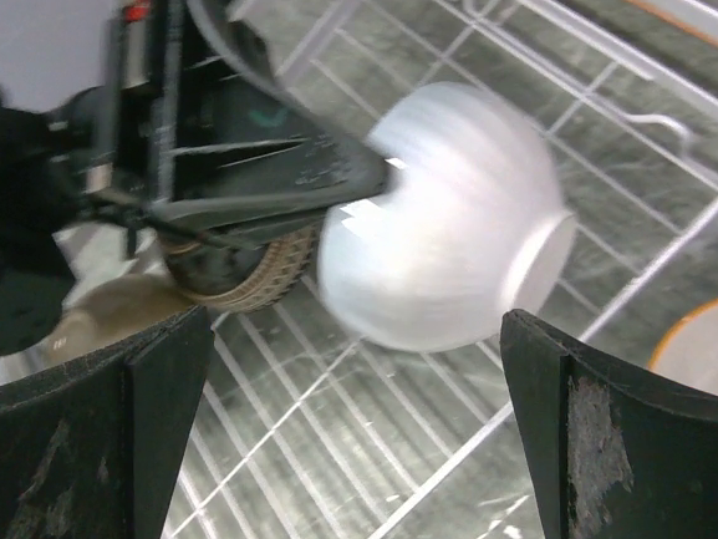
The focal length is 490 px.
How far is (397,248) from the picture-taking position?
0.548 ft

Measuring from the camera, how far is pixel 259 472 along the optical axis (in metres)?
0.36

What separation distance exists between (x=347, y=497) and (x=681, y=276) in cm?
24.3

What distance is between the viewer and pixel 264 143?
0.17 metres

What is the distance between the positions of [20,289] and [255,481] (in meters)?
0.20

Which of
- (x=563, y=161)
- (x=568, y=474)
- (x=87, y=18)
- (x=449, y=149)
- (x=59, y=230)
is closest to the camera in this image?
(x=568, y=474)

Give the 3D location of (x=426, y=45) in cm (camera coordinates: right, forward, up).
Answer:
(5.0, 35.4, 16.5)

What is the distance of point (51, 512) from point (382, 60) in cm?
35.9

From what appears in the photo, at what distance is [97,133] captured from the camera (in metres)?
0.18

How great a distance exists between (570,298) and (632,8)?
0.19 m

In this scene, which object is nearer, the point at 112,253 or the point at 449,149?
the point at 449,149

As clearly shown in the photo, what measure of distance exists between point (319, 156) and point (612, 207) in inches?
7.80

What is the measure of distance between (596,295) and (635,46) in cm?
15.6

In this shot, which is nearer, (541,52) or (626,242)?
(626,242)

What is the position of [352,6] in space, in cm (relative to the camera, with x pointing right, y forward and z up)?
(-0.5, 39.0, 21.3)

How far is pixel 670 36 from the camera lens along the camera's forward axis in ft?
0.92

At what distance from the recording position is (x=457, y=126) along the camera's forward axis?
0.556 ft

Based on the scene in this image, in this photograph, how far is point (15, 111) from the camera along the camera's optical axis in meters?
0.20

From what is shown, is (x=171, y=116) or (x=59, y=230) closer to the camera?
(x=171, y=116)

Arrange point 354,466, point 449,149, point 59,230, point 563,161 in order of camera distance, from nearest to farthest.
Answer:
point 449,149 → point 59,230 → point 563,161 → point 354,466

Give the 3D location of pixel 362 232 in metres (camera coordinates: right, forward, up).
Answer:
(0.001, 0.171, 0.013)

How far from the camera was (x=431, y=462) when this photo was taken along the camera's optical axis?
304 mm

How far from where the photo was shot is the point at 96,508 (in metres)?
0.09
